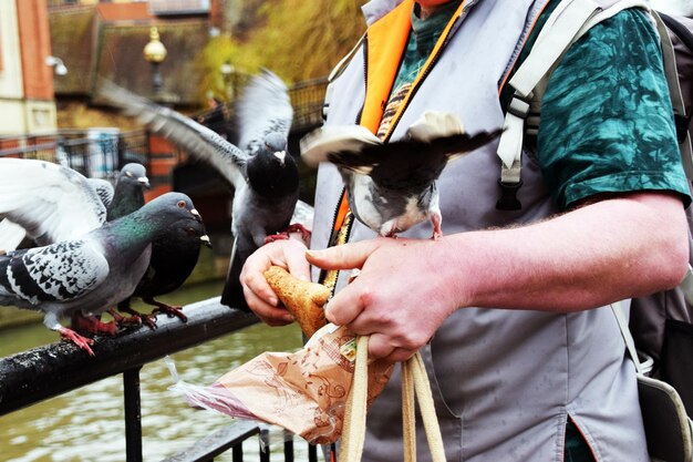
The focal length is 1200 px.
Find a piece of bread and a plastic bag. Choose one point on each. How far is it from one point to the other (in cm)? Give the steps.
Piece of bread: at (300, 298), depth ≈ 137.1 cm
Plastic bag: at (293, 386), depth ≈ 131.5 cm
Offset across the image ≈ 9.3 cm
Depth offset = 137.1 − 131.5 = 5.6 cm
Total distance = √(offset across the image² + depth offset²) = √(9.3² + 5.6²) = 10.9 cm
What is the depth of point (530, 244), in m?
1.243
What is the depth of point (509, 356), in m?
1.358
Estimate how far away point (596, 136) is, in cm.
128.0
